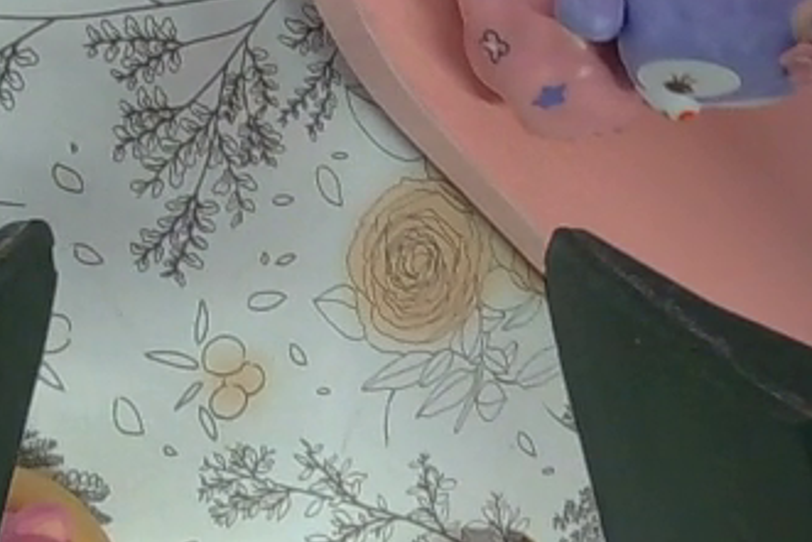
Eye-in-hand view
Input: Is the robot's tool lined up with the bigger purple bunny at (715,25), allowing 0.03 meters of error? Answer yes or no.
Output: no
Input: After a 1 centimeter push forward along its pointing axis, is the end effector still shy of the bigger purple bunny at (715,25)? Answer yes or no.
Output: yes
